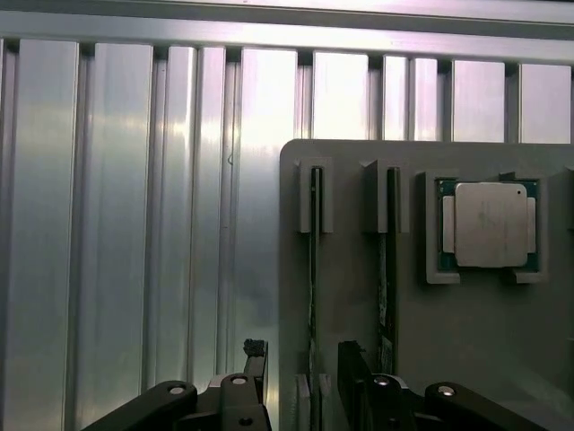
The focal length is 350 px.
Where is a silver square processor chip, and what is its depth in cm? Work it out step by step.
Position in the image: (491, 210)
Edge pixels: (491, 183), (491, 267)
Apparent size = 267 - 183 = 84 px
True size ≈ 4.2 cm
Distance = focal length × true size / apparent size = 350 × 4.2 / 84 = 17.5 cm
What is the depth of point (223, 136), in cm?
19.4
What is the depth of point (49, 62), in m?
0.189
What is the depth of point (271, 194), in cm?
19.1
